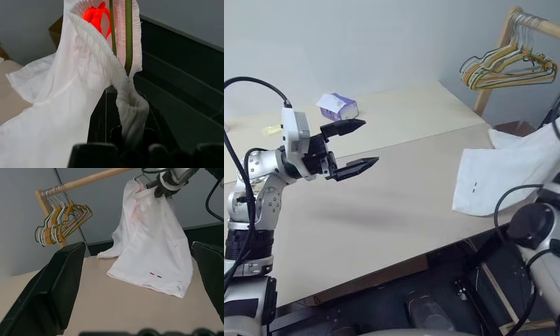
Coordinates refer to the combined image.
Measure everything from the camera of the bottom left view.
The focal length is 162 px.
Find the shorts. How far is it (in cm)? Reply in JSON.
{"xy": [150, 246], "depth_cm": 52.9}
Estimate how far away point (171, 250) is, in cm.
47.0
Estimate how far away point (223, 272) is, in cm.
7.3
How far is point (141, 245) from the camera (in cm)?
54.5
